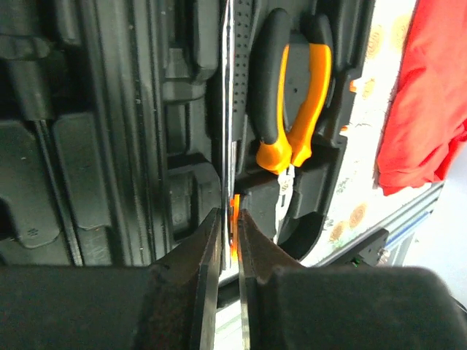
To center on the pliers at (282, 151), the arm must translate right.
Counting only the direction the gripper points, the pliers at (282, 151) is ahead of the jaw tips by 4.3 centimeters.
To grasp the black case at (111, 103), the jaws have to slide left.
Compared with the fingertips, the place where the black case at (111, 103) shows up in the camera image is higher.
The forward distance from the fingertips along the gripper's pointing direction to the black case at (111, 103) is 0.5 centimeters.
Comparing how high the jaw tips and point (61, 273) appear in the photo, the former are higher.
